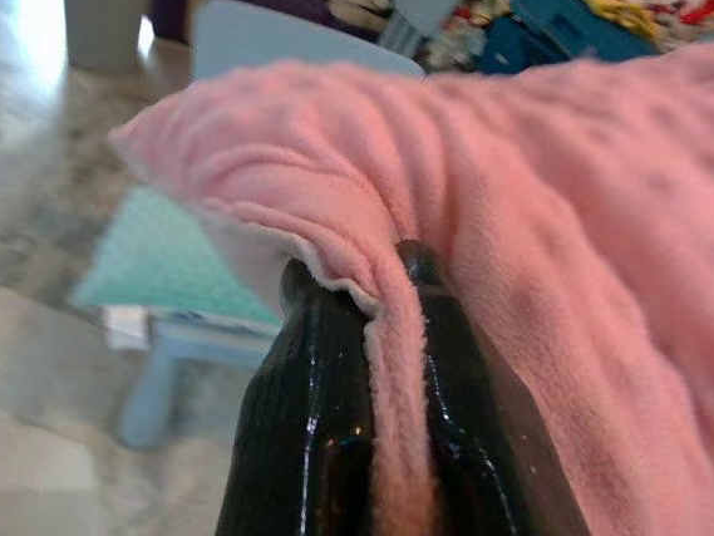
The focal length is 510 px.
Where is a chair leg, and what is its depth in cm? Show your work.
Pixel: (146, 416)
Edges: (133, 389), (175, 399)
Apparent size = √((175 − 133)² + (399 − 389)²) = 43 px
True size ≈ 6.7 cm
Distance = focal length × true size ÷ apparent size = 510 × 6.7 ÷ 43 = 79.5 cm
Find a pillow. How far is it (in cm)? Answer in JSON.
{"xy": [157, 260], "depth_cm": 69.3}
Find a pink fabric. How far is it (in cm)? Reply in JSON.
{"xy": [567, 187], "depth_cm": 12.5}
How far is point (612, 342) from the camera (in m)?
0.09
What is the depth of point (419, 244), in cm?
8.7
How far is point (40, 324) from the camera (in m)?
0.98
